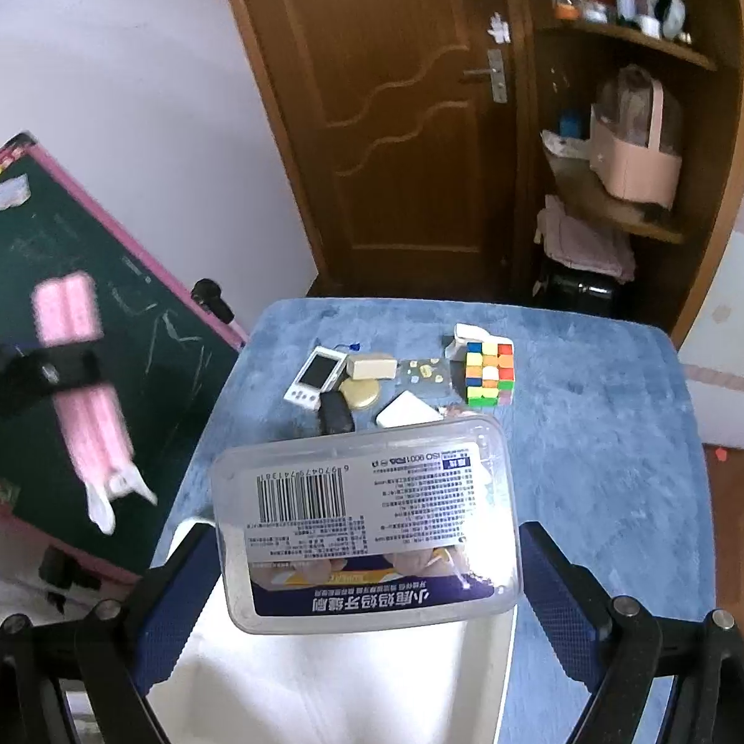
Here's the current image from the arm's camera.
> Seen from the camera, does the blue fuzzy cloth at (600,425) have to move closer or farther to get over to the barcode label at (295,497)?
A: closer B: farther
A
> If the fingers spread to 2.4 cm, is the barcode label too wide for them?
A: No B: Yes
A
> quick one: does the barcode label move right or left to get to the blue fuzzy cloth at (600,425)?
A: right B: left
A
